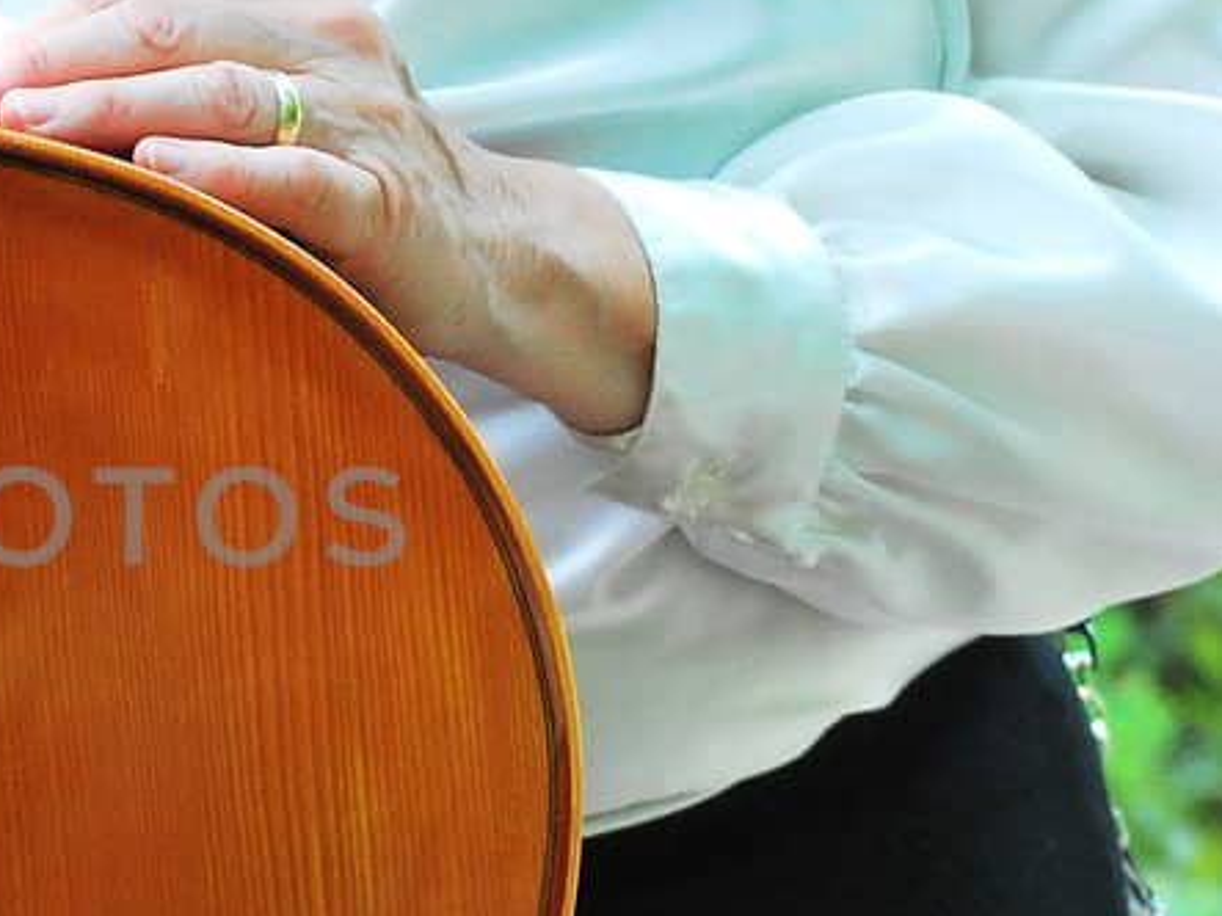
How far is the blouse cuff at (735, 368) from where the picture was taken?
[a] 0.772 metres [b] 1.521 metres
[b]
